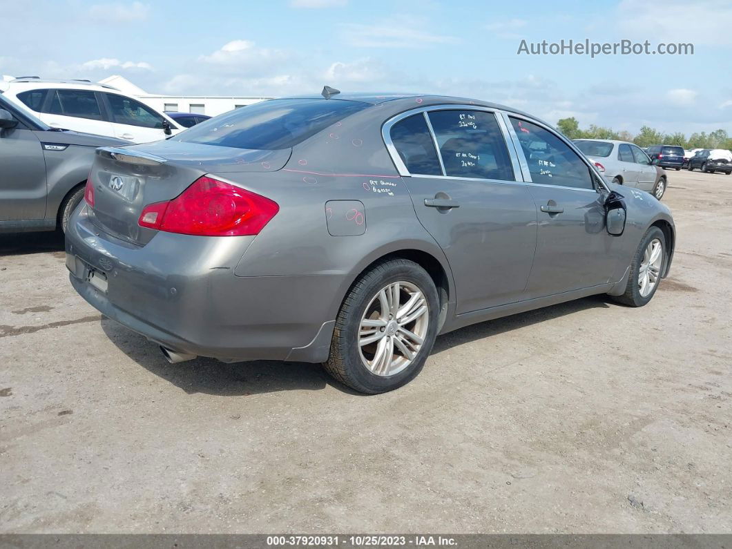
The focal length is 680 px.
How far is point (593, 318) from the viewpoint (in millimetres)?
5488

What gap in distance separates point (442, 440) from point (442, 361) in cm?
110

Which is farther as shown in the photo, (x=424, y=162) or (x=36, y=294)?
(x=36, y=294)

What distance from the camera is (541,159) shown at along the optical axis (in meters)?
4.67

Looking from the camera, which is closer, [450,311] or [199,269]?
[199,269]

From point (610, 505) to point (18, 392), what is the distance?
2.83 meters

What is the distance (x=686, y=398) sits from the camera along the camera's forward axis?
3.91 metres

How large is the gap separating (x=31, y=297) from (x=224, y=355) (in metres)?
2.64

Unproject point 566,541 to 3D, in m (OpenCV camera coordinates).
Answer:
(0.74, 0.98, 2.52)

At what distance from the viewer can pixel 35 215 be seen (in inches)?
250

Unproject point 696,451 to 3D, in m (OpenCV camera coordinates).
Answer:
(1.59, 0.85, 3.28)

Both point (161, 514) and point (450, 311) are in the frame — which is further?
point (450, 311)

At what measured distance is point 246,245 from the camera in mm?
3021

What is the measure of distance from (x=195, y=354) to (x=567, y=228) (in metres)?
2.73

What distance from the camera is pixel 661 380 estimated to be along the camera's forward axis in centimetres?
420

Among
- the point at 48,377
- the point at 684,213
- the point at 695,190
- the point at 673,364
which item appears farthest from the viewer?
the point at 695,190

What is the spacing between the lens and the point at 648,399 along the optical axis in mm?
3867

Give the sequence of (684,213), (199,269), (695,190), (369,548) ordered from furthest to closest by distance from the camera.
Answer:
(695,190) → (684,213) → (199,269) → (369,548)

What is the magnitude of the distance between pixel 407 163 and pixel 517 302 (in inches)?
52.3

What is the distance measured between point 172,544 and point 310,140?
199cm

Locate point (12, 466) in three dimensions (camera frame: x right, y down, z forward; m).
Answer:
(-1.43, 0.78, 2.75)

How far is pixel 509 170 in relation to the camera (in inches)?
172

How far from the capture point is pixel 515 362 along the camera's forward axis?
4316 millimetres
